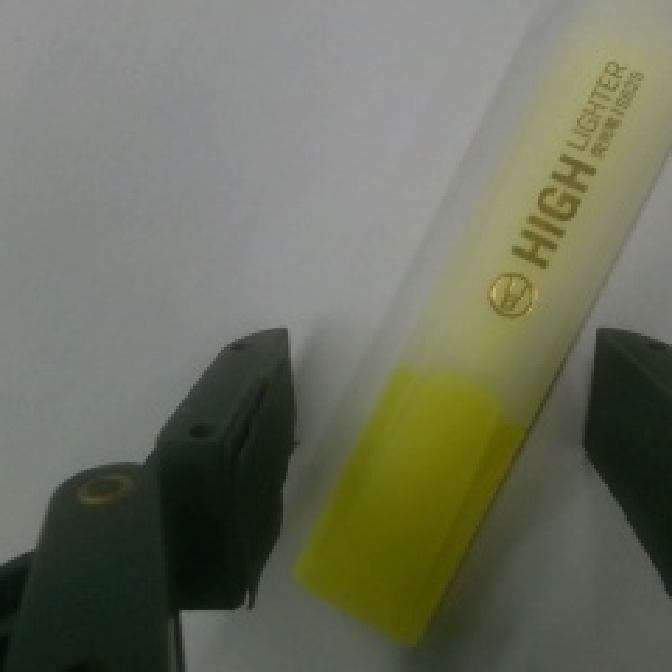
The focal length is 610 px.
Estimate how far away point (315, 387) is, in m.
0.118
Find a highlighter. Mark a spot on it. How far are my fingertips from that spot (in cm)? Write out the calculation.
Where the fingertips would meet: pixel (435, 376), depth ≈ 11.4 cm
Highlighter: pixel (595, 93), depth ≈ 10.6 cm
Forward = object depth - fingertip depth = 10.6 - 11.4 = -0.8 cm
Right of the fingertips ≈ 2.7 cm
Down from the fingertips ≈ -5.0 cm
Total distance = √(forward² + right² + down²) = √((-0.8)² + 2.7² + (-5.0)²) = 5.7 cm
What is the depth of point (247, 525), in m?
0.072
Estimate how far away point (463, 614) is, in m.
0.113
